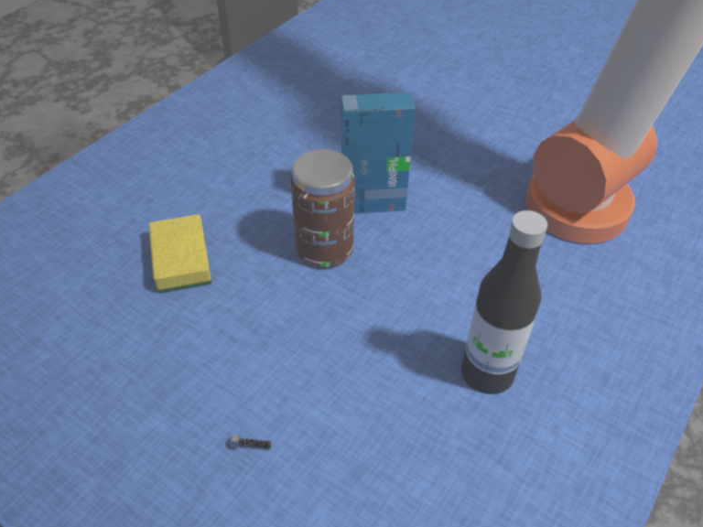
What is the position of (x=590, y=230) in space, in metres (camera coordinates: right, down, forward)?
(0.310, -0.043, 0.877)

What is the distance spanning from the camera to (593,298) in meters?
0.835

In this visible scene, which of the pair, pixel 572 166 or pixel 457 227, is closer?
pixel 572 166

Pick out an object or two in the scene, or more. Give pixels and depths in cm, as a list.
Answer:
- bottle (505, 309): 63.8 cm
- bolt (249, 442): 68.9 cm
- sponge (178, 253): 83.9 cm
- jar (323, 208): 78.3 cm

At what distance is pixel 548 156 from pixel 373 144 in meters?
0.222

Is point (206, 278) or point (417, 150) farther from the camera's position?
point (417, 150)

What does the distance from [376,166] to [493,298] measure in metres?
0.302

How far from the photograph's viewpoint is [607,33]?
1.281 m

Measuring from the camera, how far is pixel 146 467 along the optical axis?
26.73 inches

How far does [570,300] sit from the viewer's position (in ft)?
2.732

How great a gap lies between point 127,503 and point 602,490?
18.21 inches

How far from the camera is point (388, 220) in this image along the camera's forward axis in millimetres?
927

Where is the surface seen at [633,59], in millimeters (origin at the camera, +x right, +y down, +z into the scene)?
(302, -218, 726)

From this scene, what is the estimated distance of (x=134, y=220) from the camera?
92.1 centimetres

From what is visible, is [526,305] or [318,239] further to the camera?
[318,239]

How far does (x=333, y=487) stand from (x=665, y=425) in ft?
1.168

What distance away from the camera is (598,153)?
0.807m

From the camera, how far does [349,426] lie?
2.337ft
